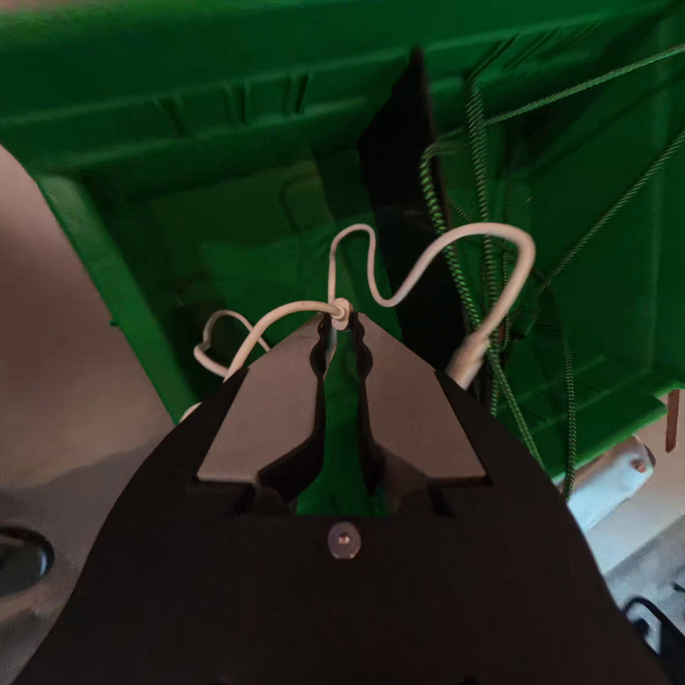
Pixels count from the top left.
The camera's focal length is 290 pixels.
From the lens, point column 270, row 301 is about 0.19 meters away.
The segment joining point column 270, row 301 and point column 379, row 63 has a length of 0.13 meters.
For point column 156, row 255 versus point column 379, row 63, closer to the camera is point column 379, row 63.
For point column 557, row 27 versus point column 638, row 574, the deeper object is point column 638, row 574.
